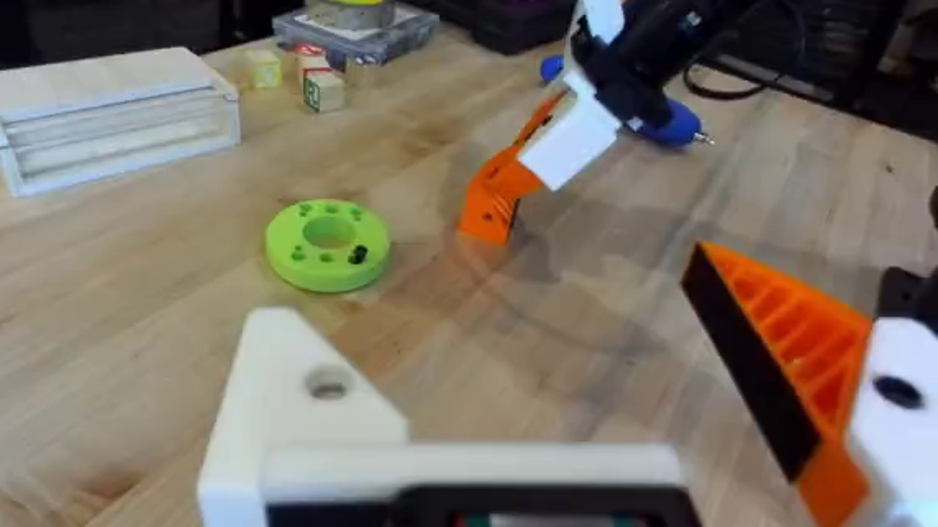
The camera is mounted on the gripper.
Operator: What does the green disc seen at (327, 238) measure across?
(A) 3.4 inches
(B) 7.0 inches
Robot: A
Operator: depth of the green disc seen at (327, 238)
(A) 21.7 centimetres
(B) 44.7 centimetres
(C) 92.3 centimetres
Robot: B
